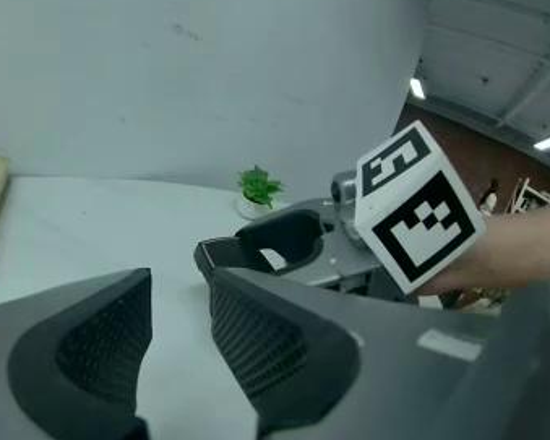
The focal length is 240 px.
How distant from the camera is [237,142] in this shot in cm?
61.9

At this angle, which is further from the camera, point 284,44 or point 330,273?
point 284,44

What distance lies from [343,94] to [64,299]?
3.528 ft

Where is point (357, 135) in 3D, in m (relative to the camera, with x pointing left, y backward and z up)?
(-0.454, -1.293, 0.420)

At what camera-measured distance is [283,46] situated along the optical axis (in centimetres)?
54.4

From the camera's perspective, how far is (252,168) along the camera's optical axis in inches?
28.82

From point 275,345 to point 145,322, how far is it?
64mm

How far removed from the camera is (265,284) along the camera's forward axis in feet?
0.32

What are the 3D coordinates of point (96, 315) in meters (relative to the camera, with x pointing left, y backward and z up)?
(0.054, -0.066, -0.035)

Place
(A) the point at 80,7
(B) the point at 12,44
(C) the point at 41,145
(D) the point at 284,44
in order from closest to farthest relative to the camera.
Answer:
(B) the point at 12,44 → (A) the point at 80,7 → (C) the point at 41,145 → (D) the point at 284,44

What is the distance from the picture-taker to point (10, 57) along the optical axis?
0.495 ft

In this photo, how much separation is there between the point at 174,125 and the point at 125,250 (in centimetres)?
28.3

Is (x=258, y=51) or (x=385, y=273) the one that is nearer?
(x=385, y=273)

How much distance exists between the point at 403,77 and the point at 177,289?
1860mm

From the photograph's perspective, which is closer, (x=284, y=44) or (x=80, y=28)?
(x=80, y=28)

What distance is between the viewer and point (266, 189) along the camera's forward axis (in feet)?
1.68

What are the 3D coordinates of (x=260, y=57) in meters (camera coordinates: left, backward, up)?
(0.012, -0.510, 0.380)

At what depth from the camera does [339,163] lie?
1285mm

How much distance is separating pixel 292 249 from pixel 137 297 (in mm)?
197

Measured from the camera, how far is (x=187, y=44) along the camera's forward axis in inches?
13.98

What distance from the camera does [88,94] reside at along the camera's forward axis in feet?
0.91

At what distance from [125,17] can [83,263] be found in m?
0.38

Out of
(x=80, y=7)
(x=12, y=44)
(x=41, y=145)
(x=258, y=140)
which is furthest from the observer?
(x=258, y=140)
